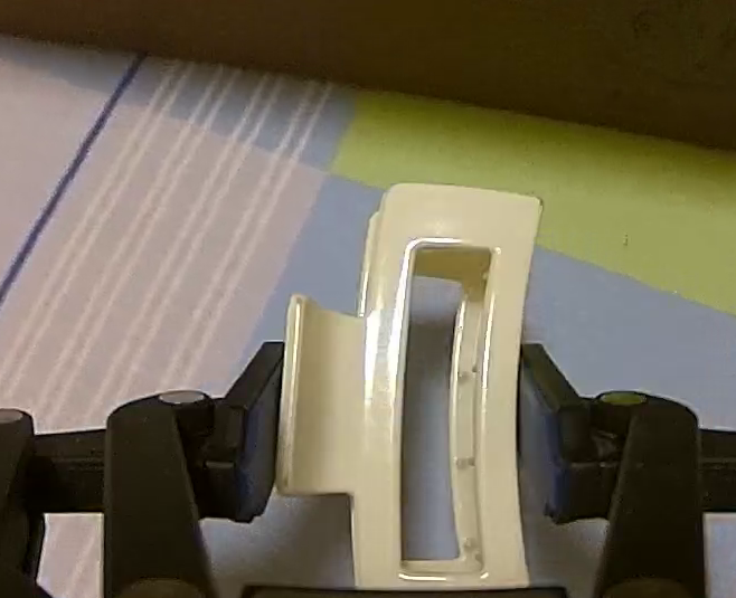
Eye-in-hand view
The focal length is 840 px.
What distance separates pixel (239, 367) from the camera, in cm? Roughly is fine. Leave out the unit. 22
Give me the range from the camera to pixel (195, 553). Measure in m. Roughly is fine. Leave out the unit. 0.07
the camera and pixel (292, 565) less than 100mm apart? no
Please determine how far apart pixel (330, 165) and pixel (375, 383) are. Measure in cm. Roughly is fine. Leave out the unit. 11
